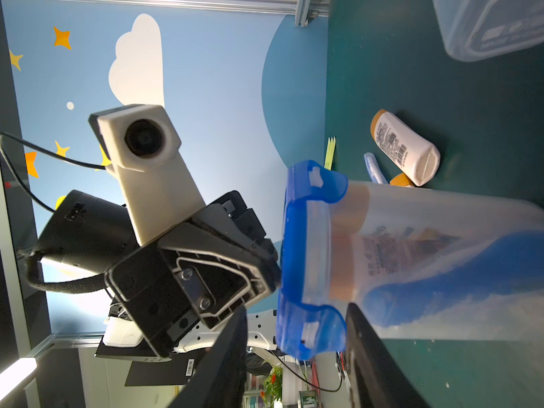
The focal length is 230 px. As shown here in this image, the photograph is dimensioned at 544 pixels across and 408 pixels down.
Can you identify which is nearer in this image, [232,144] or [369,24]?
[369,24]

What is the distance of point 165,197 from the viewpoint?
0.158m

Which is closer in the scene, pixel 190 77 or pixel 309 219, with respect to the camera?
pixel 309 219

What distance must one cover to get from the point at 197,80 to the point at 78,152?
424mm

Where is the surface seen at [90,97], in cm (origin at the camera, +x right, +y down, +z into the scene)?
(-53.3, -29.4, 70.8)

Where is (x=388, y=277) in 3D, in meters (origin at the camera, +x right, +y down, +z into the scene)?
(0.053, 0.030, 0.100)

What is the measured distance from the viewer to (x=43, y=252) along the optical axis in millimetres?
183

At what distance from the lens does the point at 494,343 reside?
0.151 metres

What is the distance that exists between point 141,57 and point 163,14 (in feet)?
0.426

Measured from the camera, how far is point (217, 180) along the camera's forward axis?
2.508 feet

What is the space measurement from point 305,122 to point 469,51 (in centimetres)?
62.0

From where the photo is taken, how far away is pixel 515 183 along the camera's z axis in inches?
5.17

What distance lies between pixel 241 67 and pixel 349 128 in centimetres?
41.9

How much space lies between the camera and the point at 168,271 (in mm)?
149

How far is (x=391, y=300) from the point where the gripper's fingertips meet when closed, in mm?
45

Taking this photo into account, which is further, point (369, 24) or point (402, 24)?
point (369, 24)

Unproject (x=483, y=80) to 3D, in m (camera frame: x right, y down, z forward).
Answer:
(0.154, -0.083, 0.148)

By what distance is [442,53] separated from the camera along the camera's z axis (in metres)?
0.186

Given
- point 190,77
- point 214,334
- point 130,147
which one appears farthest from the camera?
point 190,77

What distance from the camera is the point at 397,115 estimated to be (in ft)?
0.863

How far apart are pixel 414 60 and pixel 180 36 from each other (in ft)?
2.251

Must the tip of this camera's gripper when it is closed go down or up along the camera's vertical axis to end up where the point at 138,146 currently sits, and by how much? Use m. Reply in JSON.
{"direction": "up", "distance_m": 0.075}

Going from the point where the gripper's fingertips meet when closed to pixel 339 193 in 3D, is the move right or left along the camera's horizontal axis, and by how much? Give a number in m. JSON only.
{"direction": "right", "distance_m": 0.026}

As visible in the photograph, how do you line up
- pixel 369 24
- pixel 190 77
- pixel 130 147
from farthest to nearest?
1. pixel 190 77
2. pixel 369 24
3. pixel 130 147

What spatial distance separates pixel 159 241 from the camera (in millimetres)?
147

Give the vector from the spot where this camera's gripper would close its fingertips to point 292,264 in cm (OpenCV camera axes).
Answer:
(0.0, -2.2, 0.0)

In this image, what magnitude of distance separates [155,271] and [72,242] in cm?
9.1
